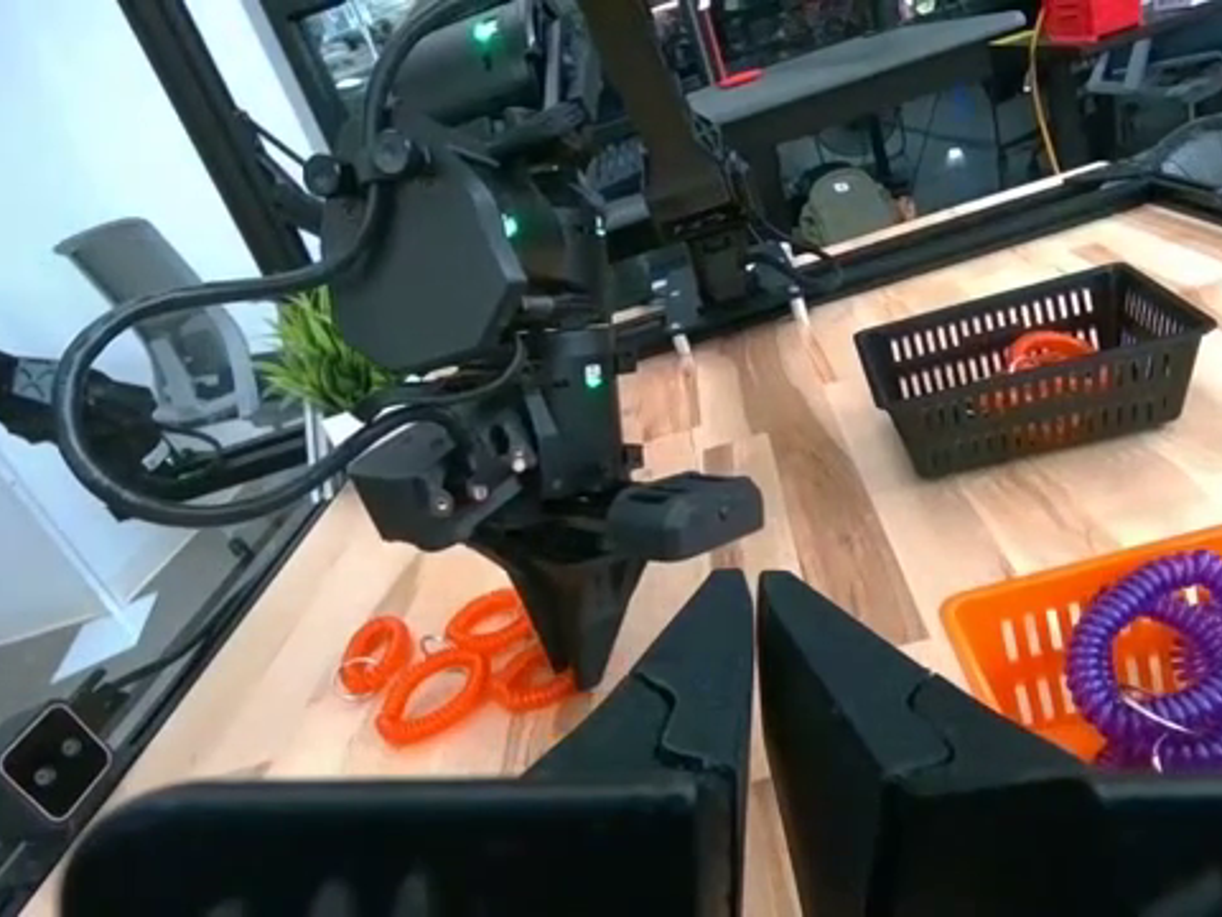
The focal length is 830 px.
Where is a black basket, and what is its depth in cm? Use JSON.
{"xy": [978, 416], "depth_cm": 40.7}
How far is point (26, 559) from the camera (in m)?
2.85
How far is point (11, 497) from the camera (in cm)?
274.2
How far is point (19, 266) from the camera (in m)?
2.79
